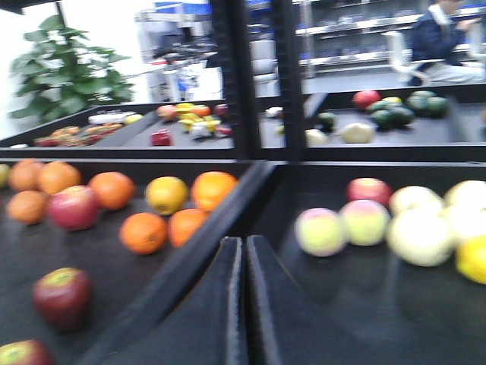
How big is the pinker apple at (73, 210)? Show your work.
Real size ≈ 9.3 cm
Edges: (66, 188), (81, 230)
Apparent size = √((81 − 66)² + (230 − 188)²) = 45 px
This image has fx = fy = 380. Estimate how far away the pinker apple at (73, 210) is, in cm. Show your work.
Depth = focal length × real size / apparent size = 380 × 9.3 / 45 = 78.5 cm
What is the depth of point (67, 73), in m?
2.689
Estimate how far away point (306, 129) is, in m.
0.872
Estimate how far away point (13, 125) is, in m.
2.827
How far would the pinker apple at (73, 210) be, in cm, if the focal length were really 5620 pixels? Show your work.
Depth = focal length × real size / apparent size = 5620 × 9.3 / 45 = 1161.5 cm
